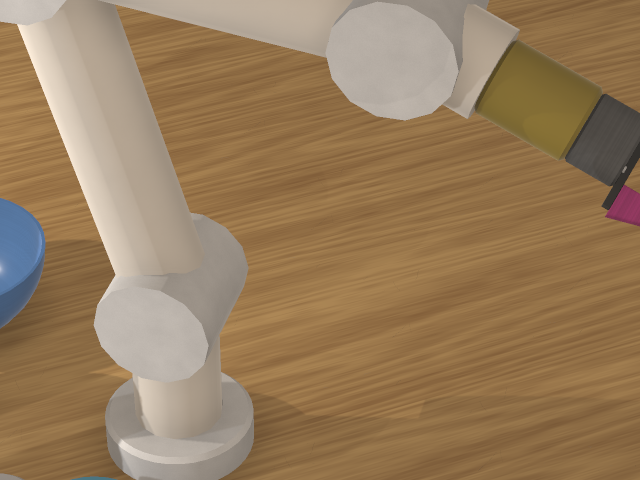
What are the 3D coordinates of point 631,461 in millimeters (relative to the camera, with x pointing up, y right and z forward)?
(-186, 262, 1624)

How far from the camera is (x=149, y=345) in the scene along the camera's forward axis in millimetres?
1518

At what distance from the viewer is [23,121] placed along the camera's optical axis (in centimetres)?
203.8

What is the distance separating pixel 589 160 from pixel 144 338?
1.275 feet

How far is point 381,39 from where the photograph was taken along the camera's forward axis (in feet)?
4.379

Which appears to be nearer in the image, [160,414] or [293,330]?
[160,414]

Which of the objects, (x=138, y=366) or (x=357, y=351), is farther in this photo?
(x=357, y=351)

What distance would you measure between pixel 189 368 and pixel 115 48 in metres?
0.269

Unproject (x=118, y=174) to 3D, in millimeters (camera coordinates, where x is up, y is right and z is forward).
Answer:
(49, -151, 1449)

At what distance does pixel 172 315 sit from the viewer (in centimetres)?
149.2

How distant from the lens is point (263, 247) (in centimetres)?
186.2

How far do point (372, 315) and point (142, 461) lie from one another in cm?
29.8

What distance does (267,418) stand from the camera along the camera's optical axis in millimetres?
1667

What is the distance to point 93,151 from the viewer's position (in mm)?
1438

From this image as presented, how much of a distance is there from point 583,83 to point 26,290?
0.591 meters

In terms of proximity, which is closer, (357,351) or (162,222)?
(162,222)

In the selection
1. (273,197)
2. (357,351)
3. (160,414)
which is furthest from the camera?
(273,197)

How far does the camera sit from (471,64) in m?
1.342

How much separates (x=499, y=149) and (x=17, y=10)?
2.468 feet

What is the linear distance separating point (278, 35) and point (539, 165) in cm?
66.4

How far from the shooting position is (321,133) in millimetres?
2020

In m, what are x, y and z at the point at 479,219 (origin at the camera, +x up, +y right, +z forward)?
(0.020, 0.157, 1.899)

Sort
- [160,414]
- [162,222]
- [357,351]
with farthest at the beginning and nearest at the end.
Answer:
[357,351], [160,414], [162,222]
